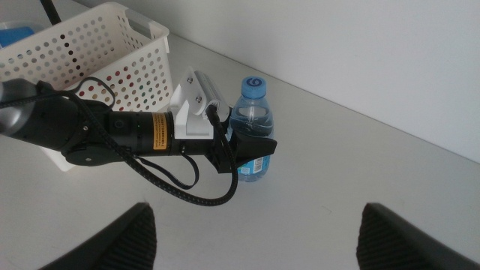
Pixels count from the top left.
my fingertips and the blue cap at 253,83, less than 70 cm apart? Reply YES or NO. YES
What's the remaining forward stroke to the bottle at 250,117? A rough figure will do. 33 cm
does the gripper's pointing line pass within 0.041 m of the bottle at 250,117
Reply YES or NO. NO
